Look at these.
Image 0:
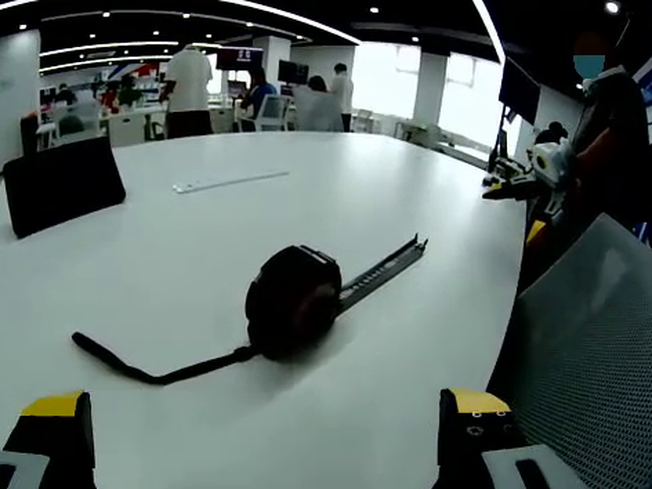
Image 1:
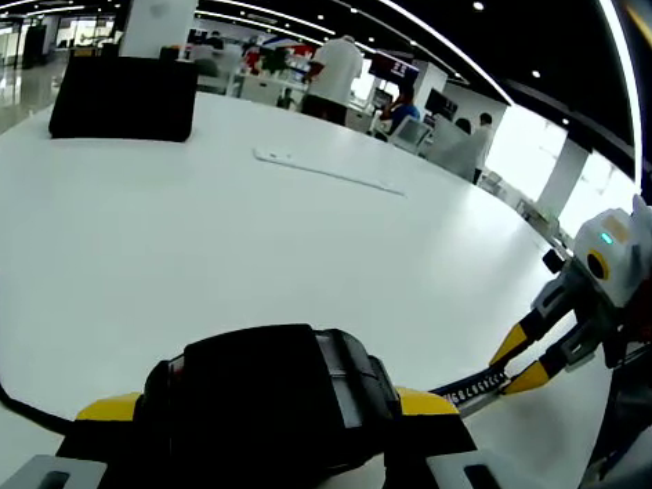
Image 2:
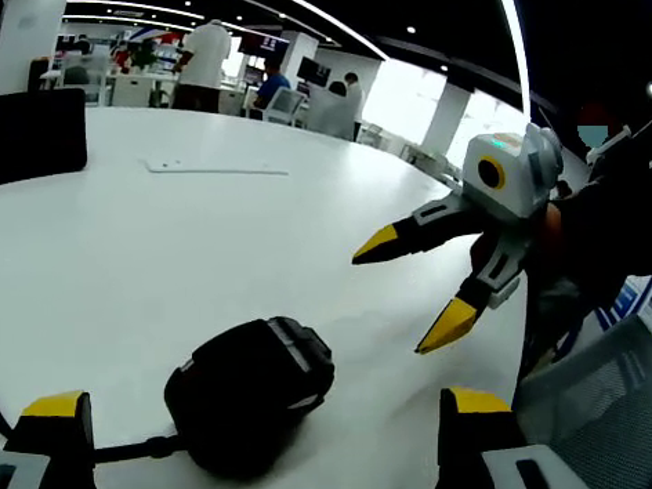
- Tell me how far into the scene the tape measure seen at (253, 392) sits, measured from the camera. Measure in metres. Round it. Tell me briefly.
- I'd say 0.10 meters.
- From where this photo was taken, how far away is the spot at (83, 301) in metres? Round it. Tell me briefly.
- Close to 0.17 meters.
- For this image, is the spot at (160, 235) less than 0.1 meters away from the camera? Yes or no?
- No.
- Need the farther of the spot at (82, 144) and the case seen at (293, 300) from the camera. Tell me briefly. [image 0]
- The spot at (82, 144) is further away.
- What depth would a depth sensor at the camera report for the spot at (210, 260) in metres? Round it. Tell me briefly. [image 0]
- It's 0.34 meters away.
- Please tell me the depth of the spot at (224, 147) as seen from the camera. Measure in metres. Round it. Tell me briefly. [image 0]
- 0.90 meters, roughly.
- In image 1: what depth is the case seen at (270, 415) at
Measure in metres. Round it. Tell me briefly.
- The case seen at (270, 415) sits about 0.06 meters away.
